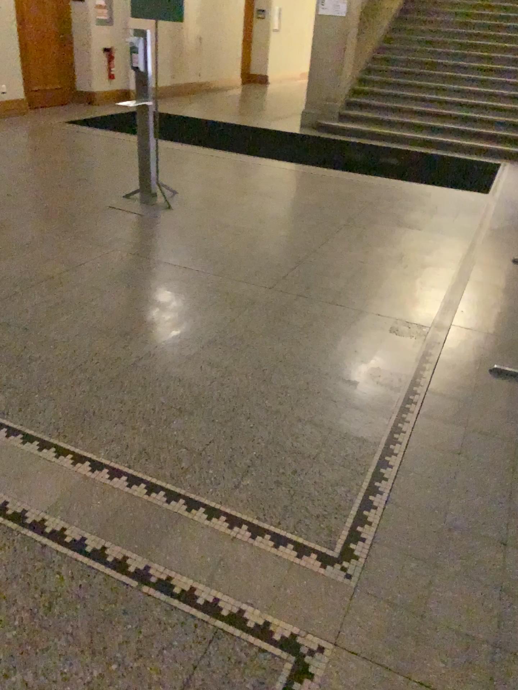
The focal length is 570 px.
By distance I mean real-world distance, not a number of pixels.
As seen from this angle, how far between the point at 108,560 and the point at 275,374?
4.08ft

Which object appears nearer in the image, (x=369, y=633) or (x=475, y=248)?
(x=369, y=633)

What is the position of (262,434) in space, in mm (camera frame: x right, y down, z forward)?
(15, 393, 2328)

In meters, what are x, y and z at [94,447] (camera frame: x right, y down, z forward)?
(-0.62, 0.42, 2.17)

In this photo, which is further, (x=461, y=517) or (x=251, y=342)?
(x=251, y=342)

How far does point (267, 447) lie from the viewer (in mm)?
2256

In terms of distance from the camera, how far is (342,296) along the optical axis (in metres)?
3.58

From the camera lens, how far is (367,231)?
4.74 m

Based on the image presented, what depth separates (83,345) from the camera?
9.37ft

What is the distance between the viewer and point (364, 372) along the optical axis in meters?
2.80

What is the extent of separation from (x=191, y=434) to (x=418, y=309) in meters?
1.80

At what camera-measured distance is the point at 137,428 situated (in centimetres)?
230

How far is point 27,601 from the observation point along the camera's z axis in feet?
5.22

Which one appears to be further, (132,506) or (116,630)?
(132,506)

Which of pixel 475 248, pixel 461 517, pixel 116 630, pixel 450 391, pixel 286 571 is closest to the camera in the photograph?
pixel 116 630

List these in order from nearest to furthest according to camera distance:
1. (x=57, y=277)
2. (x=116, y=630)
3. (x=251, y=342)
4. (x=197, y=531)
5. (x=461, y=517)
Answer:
(x=116, y=630) → (x=197, y=531) → (x=461, y=517) → (x=251, y=342) → (x=57, y=277)

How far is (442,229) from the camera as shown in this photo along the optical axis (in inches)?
195

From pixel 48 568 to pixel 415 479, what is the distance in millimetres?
1302

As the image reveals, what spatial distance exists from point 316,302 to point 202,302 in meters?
0.69

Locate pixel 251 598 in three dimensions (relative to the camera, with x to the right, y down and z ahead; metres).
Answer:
(-0.02, 0.75, 1.64)

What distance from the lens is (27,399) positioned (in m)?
2.43

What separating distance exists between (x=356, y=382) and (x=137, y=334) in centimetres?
115

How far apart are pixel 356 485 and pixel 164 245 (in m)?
2.61
